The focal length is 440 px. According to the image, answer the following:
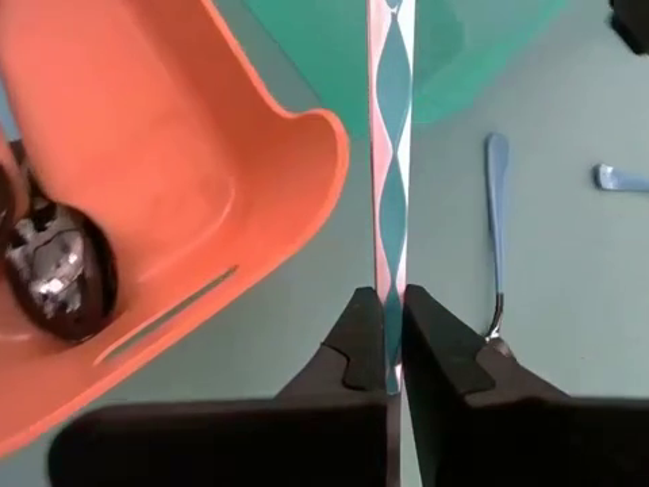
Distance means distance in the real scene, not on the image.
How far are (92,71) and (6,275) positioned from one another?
85mm

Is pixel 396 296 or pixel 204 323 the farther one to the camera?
pixel 204 323

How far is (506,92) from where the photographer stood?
271 millimetres

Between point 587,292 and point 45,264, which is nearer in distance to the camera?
point 45,264

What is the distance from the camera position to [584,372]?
0.898 ft

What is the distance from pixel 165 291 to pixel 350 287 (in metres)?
0.088

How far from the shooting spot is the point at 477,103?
261 millimetres

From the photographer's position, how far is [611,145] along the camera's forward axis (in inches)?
12.03

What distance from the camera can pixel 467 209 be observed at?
25.1 cm

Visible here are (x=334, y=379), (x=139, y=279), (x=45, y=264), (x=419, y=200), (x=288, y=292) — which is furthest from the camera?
(x=419, y=200)

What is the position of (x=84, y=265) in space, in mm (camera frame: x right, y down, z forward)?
(-81, 8, 151)

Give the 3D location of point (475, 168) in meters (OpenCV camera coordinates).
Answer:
(0.088, -0.044, 0.256)

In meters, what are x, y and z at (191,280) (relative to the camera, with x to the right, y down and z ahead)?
(-0.049, 0.014, 0.166)

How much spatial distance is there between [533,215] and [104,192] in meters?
0.235

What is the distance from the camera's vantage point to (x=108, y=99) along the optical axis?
17.9cm

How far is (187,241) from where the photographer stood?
18.6 centimetres

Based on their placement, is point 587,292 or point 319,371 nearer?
point 319,371

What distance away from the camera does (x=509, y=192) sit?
26.4 cm

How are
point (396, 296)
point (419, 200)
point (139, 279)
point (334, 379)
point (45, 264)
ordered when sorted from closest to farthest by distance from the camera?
point (334, 379)
point (396, 296)
point (45, 264)
point (139, 279)
point (419, 200)

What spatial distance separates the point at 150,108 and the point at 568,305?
0.261m

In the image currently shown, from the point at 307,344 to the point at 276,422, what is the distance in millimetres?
175

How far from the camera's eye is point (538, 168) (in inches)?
10.84

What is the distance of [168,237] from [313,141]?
79 mm
